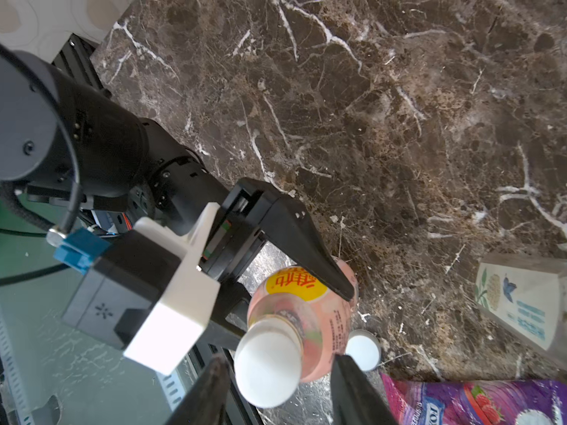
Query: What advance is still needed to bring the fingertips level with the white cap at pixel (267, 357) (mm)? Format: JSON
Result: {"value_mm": 12}
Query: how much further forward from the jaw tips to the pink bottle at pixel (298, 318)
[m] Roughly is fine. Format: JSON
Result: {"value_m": 0.04}
